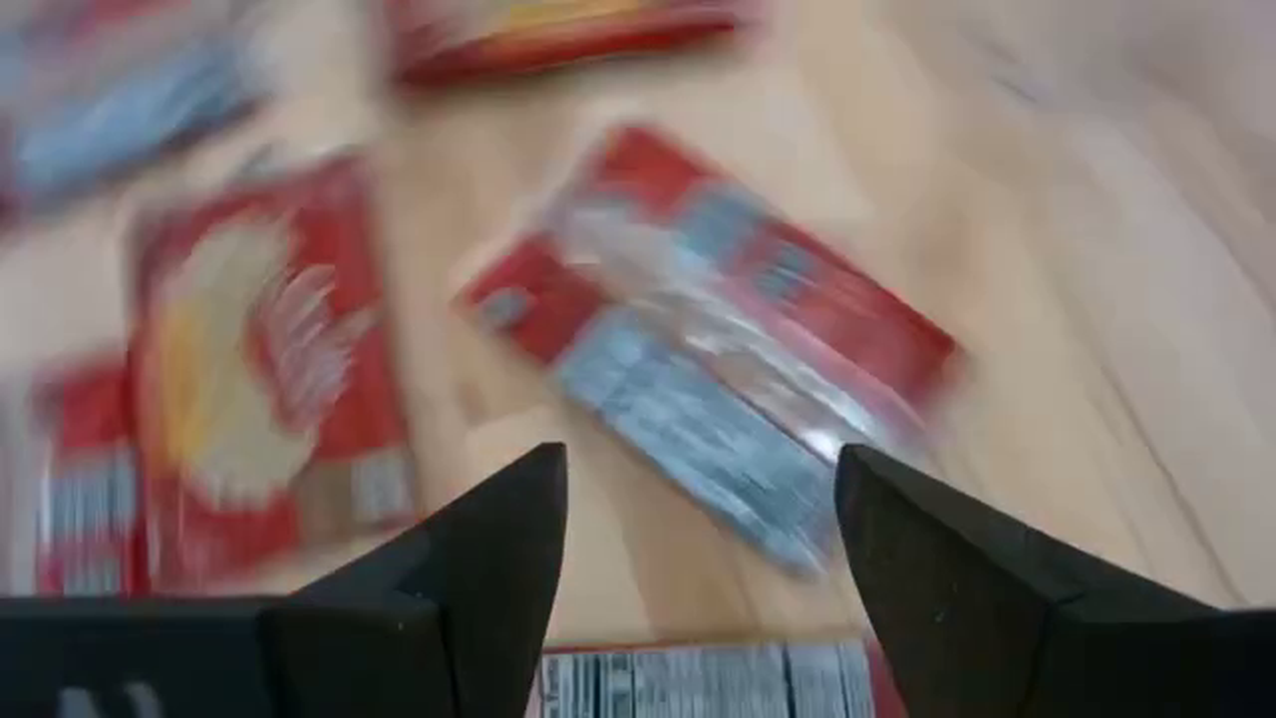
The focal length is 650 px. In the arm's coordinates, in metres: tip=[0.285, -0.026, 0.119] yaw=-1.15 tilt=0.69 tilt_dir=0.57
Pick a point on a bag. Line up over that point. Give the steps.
Bag: at (720, 359)
Spot straight below the gripper: (711, 525)
Offset right in the image ≈ 0.004 m
Offset up in the image ≈ 0.058 m
Image right, in the arm's axes = (cos(yaw), sin(yaw)) = (cos(-1.15), sin(-1.15)) = (0.408, -0.913)
Image up, in the arm's axes = (-sin(yaw), cos(yaw)) = (0.913, 0.408)
Move = offset right × image right + offset up × image up = 0.004 × (0.408, -0.913) + 0.058 × (0.913, 0.408) = (0.055, 0.020) m
New position = tip + move = (0.285, -0.026) + (0.055, 0.020) = (0.340, -0.006) m
Length of the move = √(0.055² + 0.020²) = 0.059 m
Lined up to begin with (within 0.02 m)? 0.059 ≥ 0.02, so no
